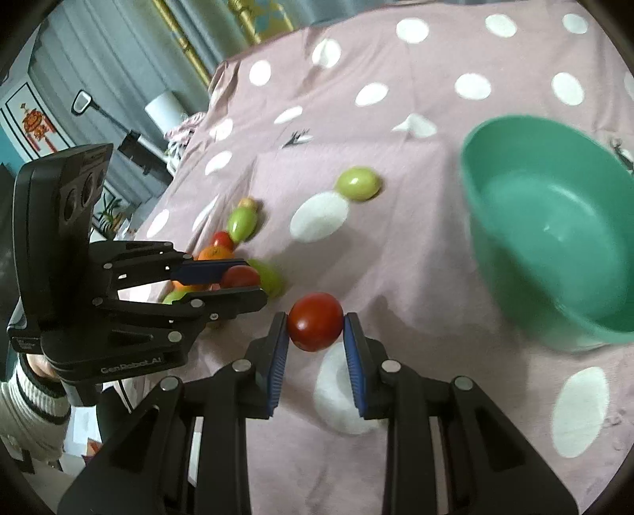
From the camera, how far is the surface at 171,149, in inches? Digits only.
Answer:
25.7
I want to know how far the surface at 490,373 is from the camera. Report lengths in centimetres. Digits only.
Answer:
12.0
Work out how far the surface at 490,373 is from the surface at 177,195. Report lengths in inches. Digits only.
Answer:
23.6
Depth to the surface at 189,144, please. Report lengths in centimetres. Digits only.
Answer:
57.7
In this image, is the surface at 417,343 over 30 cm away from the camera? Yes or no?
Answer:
no
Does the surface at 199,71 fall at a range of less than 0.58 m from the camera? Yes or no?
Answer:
no
